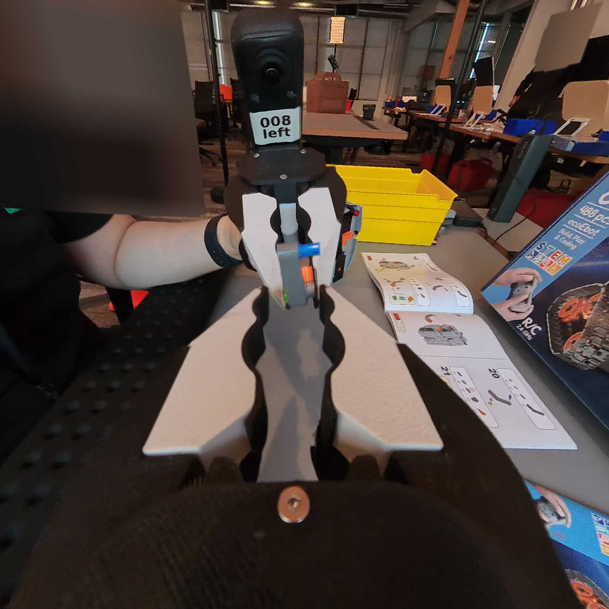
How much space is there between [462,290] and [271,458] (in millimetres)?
344

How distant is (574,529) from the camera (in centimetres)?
18.9

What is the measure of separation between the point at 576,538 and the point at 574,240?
28.1cm

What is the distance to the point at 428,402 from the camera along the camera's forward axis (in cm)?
7.4

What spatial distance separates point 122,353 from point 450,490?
309mm

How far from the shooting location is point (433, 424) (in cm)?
6.8

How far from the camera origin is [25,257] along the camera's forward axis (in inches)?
9.57

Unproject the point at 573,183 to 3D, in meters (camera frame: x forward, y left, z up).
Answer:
(2.893, -2.712, 1.205)

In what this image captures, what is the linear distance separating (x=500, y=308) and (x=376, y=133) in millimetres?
1553

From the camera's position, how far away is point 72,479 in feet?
0.597

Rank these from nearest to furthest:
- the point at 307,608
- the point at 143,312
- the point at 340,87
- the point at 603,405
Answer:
the point at 307,608
the point at 603,405
the point at 143,312
the point at 340,87

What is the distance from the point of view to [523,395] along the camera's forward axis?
0.928 feet

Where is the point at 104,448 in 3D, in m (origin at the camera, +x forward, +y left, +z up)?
(0.062, 0.047, -0.034)

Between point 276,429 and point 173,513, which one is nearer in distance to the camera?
point 173,513

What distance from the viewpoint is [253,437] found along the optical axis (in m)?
0.072

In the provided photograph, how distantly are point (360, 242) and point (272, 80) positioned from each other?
40.9 centimetres

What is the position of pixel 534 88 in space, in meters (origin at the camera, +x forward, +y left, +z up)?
(2.374, -1.885, 1.767)

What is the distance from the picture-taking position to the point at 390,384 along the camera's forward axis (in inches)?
3.11

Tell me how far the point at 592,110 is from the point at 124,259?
2862 mm

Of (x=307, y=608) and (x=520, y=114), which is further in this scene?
(x=520, y=114)

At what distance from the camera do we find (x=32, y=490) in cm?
17.6

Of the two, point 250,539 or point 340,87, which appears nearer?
point 250,539

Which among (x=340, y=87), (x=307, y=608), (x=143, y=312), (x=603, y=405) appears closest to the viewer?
(x=307, y=608)
